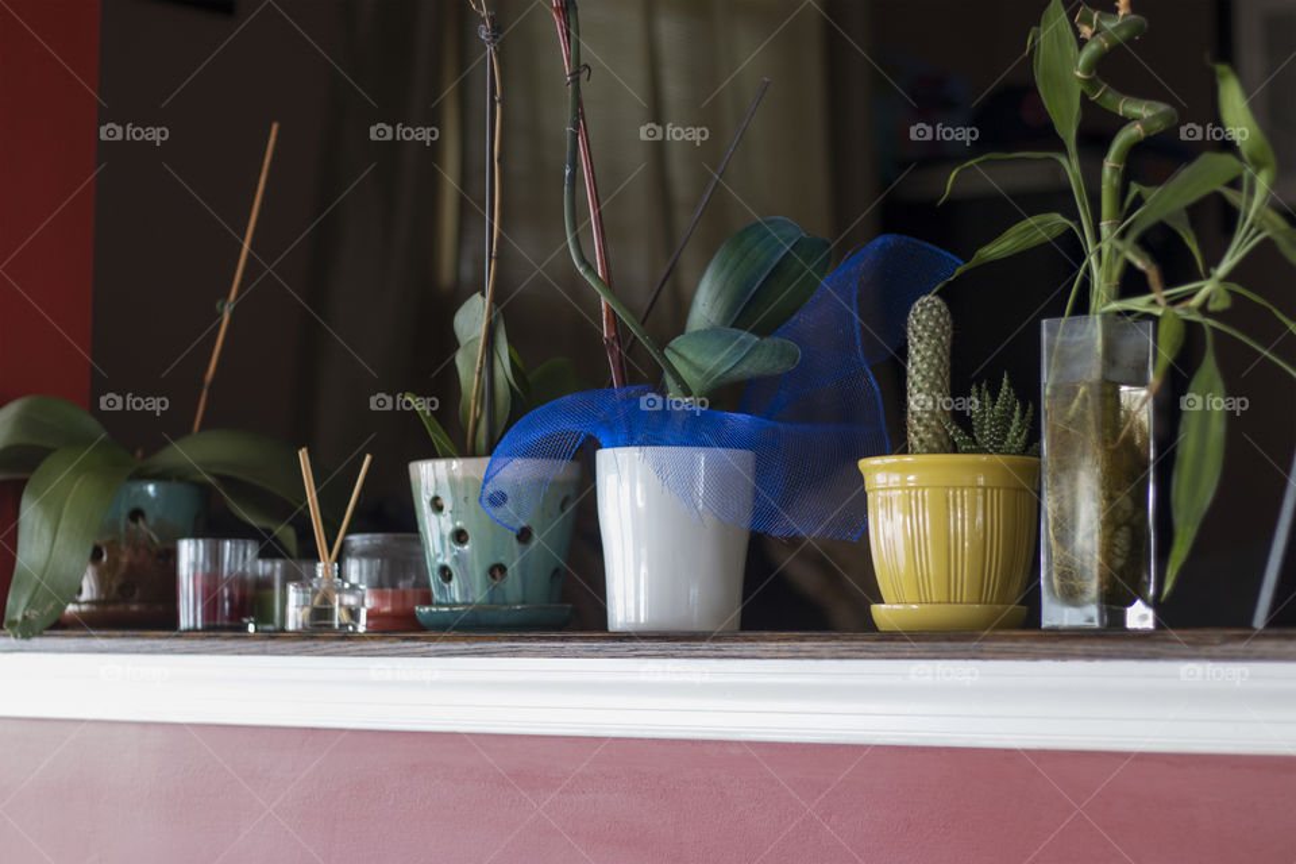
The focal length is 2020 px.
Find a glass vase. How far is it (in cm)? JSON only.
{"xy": [1096, 474], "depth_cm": 122.1}
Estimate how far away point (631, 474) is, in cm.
132.7
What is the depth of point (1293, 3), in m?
1.325
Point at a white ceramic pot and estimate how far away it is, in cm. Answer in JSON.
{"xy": [672, 536], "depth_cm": 131.8}
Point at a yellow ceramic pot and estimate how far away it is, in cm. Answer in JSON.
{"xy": [952, 531], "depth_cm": 124.6}
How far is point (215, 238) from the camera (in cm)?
173.8
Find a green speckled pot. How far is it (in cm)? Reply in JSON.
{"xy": [488, 542], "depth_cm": 139.7}
